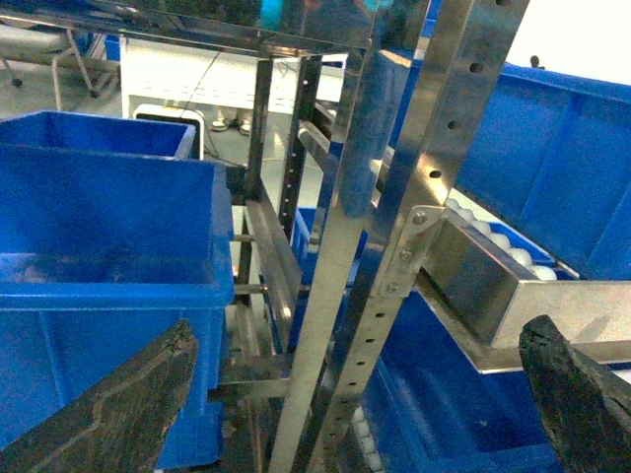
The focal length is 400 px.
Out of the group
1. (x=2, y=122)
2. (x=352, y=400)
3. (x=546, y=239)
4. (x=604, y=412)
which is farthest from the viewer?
(x=2, y=122)

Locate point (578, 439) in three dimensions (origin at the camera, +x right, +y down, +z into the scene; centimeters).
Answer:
(5.0, 3.9, 7.8)

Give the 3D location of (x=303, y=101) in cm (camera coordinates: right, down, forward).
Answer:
(-5.0, -34.4, 95.3)

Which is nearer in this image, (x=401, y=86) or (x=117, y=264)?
(x=401, y=86)

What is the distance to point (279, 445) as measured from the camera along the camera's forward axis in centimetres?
56.9

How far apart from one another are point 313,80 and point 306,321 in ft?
2.30

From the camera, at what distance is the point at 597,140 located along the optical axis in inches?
13.80

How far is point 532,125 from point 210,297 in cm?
37.3

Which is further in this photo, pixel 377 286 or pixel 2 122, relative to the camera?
pixel 2 122

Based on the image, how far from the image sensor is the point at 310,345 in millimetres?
440

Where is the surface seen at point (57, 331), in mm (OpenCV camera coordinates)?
(-203, 68, 299)

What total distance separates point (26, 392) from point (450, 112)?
1.386 ft

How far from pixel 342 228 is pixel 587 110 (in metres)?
0.25

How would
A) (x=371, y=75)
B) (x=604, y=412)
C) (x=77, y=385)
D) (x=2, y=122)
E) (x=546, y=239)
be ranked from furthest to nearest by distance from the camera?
(x=2, y=122) → (x=546, y=239) → (x=77, y=385) → (x=371, y=75) → (x=604, y=412)

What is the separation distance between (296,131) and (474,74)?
708mm

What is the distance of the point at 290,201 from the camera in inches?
43.46

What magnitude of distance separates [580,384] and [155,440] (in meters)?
0.09

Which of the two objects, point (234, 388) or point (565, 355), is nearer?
point (565, 355)

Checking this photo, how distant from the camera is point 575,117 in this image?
0.37m

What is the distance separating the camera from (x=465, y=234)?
0.38 metres

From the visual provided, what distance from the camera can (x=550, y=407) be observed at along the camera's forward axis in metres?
0.09

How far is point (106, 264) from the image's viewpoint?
61.1 cm

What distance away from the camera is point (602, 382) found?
7.4 centimetres
